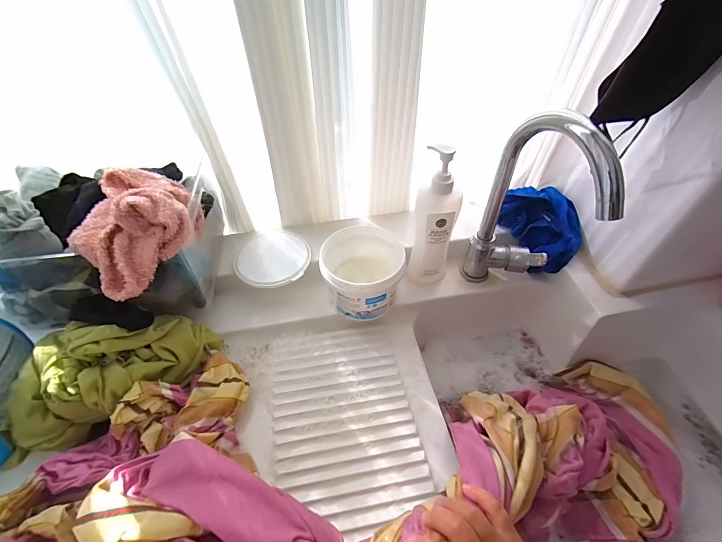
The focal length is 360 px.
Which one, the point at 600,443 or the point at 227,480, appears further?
the point at 600,443

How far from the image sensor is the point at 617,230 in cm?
55.2

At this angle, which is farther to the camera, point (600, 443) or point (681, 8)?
point (600, 443)

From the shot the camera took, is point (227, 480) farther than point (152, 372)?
No

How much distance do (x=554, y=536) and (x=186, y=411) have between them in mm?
513

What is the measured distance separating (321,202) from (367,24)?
286 mm

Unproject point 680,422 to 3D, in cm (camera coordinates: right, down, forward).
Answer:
(53.0, 25.1, 58.9)

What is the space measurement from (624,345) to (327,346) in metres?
0.570

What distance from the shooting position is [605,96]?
433 mm

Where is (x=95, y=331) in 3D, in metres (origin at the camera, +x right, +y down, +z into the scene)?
(-0.324, 0.073, 0.434)

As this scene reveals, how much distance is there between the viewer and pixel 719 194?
557 mm

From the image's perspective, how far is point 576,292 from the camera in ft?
1.914

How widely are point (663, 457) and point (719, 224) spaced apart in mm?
384

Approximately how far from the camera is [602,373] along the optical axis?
597mm

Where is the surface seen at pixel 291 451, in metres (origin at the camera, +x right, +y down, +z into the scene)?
(-0.089, 0.229, 0.450)

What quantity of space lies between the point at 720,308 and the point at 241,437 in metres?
0.763

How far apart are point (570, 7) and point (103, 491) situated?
2.616ft

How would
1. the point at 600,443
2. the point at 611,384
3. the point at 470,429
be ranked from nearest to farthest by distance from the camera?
the point at 470,429
the point at 600,443
the point at 611,384

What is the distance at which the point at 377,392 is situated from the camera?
0.507 metres

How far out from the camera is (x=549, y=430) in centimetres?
46.4

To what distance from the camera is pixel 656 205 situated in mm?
485

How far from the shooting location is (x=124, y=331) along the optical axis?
0.446 metres

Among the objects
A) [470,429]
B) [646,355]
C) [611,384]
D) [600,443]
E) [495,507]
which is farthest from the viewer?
[646,355]
